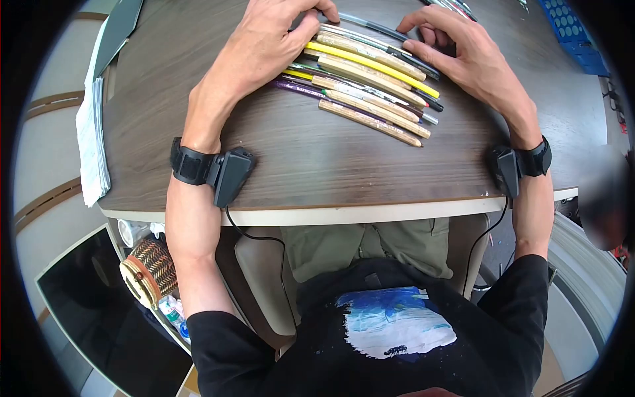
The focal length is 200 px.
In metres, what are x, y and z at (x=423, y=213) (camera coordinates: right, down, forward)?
(0.127, 0.015, 0.239)

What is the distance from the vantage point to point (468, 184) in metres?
0.209

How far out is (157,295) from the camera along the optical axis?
1.182 ft

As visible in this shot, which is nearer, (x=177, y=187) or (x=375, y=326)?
(x=177, y=187)

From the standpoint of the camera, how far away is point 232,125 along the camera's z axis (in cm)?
21.7

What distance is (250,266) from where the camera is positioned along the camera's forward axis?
43.6cm

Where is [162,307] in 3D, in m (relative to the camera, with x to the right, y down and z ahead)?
(-0.610, 0.397, 0.500)

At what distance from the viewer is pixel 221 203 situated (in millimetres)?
214

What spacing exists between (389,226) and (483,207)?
0.660ft

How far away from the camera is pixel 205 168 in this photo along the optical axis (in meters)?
0.185

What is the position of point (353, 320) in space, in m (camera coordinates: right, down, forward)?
(0.039, 0.165, 0.248)

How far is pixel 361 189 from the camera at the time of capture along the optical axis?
227 mm

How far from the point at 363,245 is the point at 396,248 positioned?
0.228 ft

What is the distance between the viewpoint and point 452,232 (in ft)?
1.301

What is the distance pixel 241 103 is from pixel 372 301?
324mm

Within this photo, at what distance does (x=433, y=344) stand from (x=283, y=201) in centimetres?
26.7

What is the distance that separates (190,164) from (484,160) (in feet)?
1.114

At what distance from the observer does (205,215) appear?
21.4cm

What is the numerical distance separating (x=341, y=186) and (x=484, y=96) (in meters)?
0.190
